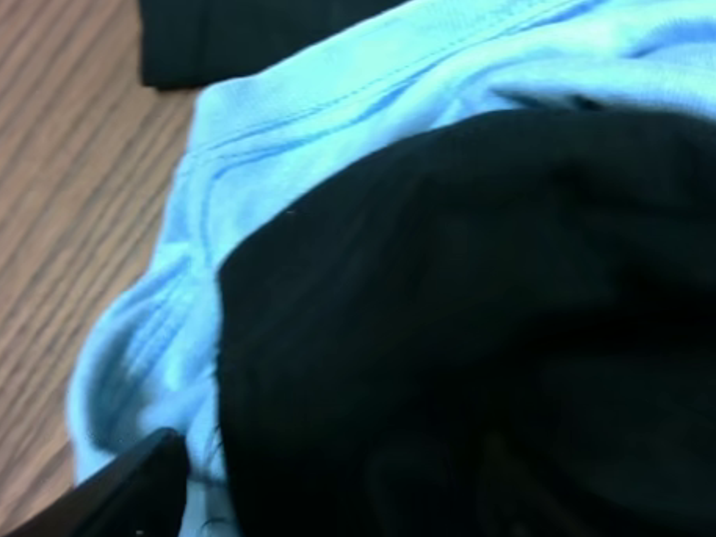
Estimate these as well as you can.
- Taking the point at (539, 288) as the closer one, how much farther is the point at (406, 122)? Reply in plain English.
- 23 millimeters behind.
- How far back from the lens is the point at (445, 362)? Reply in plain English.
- About 109 millimeters.
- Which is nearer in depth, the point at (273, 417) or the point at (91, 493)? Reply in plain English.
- The point at (91, 493) is nearer the lens.
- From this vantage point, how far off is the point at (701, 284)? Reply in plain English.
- It's about 109 millimeters away.
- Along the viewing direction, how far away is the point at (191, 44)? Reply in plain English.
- Close to 153 millimeters.
